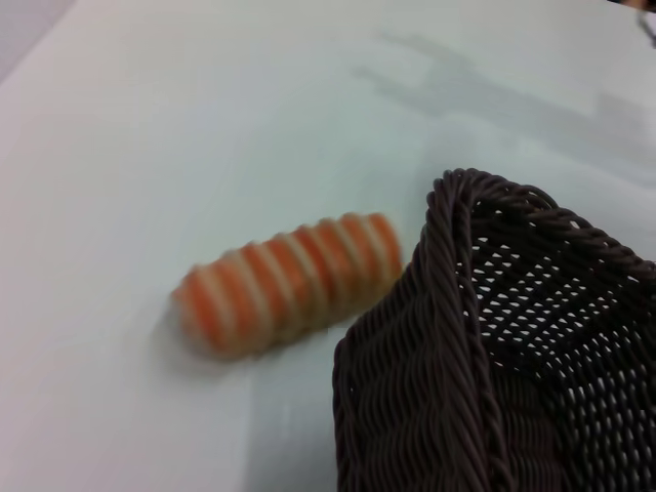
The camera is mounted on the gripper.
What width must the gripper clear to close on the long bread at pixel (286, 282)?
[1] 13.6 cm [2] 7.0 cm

2

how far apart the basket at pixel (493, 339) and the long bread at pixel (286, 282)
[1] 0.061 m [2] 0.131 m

2

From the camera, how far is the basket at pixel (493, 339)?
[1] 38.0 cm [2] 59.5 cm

1

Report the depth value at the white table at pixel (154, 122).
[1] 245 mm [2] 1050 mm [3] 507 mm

3

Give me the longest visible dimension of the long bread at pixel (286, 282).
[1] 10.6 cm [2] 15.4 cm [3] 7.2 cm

2

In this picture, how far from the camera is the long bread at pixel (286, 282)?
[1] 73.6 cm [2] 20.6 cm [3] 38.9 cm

3

